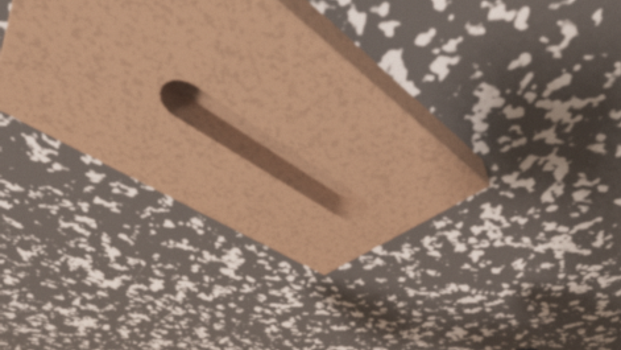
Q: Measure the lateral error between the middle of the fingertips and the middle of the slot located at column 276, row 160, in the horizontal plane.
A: 5 cm
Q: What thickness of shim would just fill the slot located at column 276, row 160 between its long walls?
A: 1 cm
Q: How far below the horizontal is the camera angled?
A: 44°
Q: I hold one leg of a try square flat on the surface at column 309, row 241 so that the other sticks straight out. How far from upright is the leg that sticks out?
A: 0°
